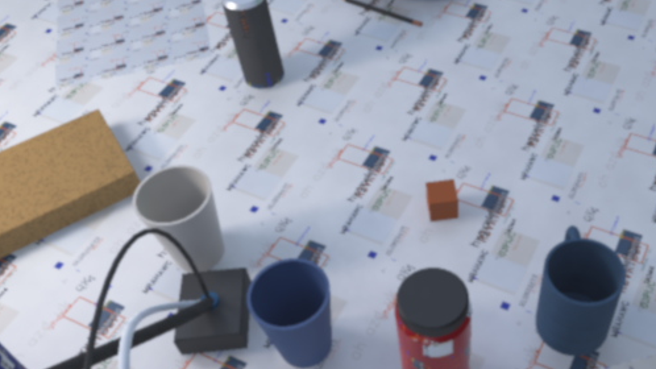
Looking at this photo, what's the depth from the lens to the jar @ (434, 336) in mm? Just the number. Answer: 565
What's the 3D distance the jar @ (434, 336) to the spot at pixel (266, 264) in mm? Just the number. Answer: 282
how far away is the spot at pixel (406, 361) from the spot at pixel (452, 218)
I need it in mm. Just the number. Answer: 229
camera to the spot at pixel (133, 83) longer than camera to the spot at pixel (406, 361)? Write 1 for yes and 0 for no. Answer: 1
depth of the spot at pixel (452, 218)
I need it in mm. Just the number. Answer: 805
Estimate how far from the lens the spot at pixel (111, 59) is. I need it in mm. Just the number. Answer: 1064
